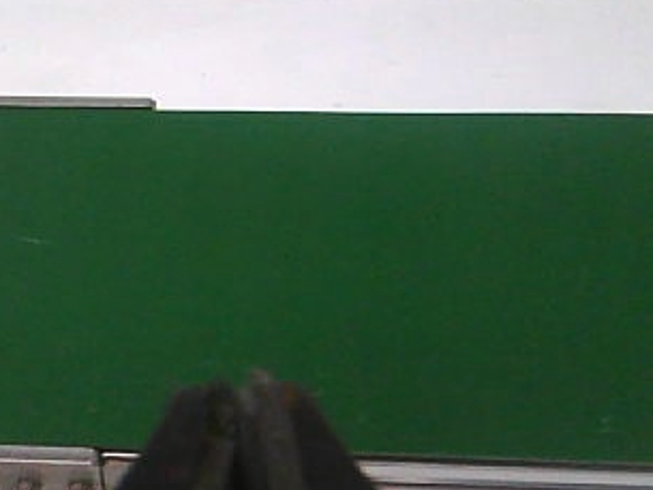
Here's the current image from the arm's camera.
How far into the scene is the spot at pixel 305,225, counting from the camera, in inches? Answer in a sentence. It's roughly 14.1 inches from the lens.
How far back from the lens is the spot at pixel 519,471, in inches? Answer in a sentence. I'd estimate 11.9 inches.
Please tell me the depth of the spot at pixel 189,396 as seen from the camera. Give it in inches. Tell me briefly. Looks like 4.1 inches.
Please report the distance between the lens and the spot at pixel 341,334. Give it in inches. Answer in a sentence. It's 12.9 inches away.
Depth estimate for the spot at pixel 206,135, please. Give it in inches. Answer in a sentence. I'd estimate 15.3 inches.
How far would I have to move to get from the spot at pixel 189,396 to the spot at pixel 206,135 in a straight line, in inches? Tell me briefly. 11.5 inches
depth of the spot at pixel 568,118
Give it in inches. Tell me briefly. Estimated at 15.8 inches.
